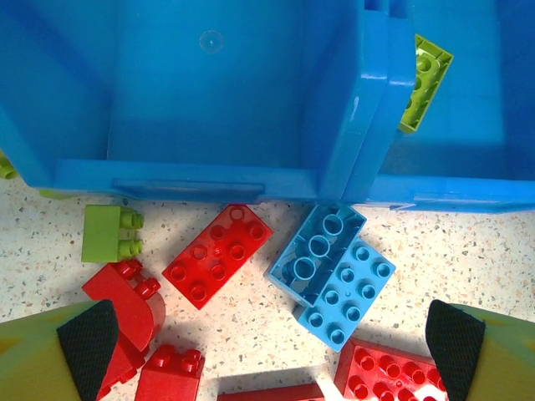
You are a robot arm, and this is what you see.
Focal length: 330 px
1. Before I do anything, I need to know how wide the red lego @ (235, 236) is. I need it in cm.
3.1cm
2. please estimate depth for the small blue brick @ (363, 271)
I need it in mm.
199mm
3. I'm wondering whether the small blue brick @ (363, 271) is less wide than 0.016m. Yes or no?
No
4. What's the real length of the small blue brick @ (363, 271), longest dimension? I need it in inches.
2.5in
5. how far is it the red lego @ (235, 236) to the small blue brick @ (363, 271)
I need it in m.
0.081m
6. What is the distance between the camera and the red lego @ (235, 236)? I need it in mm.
195mm
